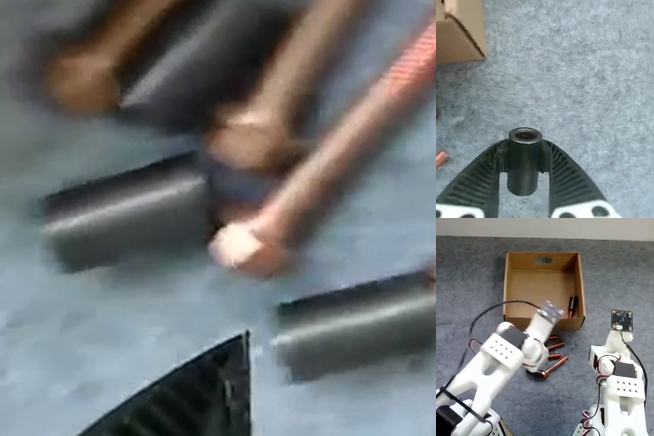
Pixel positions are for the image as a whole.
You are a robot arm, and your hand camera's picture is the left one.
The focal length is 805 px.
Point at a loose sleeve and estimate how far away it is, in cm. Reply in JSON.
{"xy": [345, 324], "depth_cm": 17.2}
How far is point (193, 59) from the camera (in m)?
0.161
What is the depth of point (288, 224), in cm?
17.0
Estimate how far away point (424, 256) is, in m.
0.183
